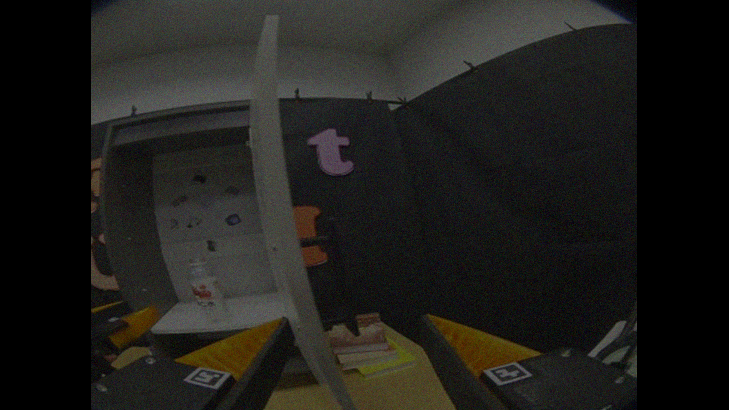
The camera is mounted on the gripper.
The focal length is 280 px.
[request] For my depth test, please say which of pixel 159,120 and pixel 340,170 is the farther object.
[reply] Pixel 340,170.
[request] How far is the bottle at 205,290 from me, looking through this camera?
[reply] 552 mm.
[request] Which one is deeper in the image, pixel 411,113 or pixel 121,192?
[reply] Pixel 411,113.
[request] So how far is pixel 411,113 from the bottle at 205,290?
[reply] 1215 mm.
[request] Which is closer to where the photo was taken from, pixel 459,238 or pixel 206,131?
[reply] Pixel 206,131.
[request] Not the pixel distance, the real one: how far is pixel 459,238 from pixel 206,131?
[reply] 1076 mm.
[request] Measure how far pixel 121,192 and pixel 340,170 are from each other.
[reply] 874 mm.
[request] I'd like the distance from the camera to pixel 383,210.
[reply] 1210 mm.
